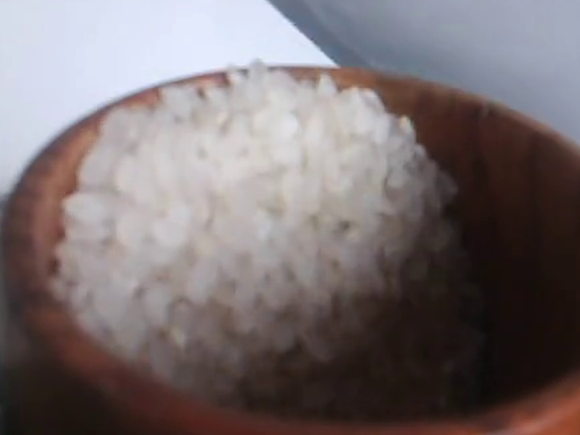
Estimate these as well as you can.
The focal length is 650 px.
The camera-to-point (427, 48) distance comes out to 43.8 cm.
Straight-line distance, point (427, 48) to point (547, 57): 8.0 cm.
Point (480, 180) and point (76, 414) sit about 7.2 cm from each other.
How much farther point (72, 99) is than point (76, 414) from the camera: 26.8 cm.
